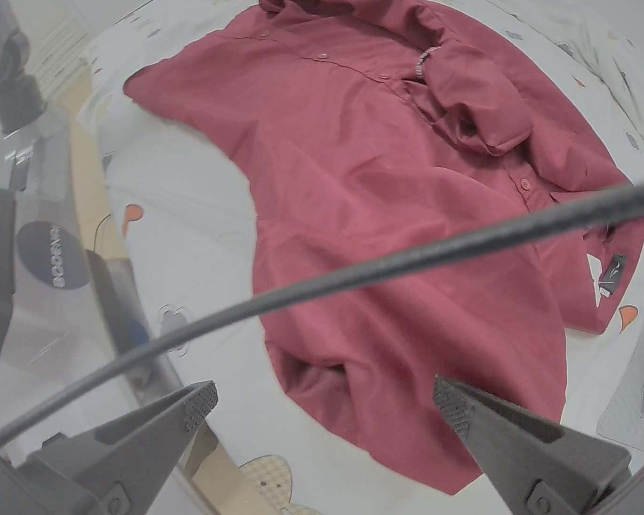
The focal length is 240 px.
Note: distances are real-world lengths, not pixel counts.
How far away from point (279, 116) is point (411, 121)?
127mm

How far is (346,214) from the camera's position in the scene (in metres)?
0.140

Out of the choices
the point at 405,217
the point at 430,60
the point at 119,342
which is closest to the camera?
the point at 405,217

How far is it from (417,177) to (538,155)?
146mm

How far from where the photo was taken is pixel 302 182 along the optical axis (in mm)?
159

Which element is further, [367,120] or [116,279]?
[116,279]

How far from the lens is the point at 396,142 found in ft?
0.639

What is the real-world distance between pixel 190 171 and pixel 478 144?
0.900ft

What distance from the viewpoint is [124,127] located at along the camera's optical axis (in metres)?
0.278

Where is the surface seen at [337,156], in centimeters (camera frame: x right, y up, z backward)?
(1.3, 8.2, -18.9)

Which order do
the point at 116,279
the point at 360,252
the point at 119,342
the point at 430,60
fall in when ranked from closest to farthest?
the point at 360,252 < the point at 430,60 < the point at 119,342 < the point at 116,279

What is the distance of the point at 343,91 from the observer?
0.751ft

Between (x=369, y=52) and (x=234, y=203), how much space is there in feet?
0.829

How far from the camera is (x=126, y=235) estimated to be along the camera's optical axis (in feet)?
0.726

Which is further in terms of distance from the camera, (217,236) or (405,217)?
(217,236)

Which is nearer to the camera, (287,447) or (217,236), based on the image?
(287,447)

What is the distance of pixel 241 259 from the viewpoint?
19.4 centimetres

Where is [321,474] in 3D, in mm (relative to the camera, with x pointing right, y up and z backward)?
(-1, -161, -144)

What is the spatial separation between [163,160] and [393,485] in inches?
15.02

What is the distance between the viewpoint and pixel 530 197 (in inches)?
6.80

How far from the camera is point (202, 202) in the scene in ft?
0.706

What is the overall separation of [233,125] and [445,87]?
0.656ft

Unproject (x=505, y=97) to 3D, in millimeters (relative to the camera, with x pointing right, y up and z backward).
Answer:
(156, 139, -155)
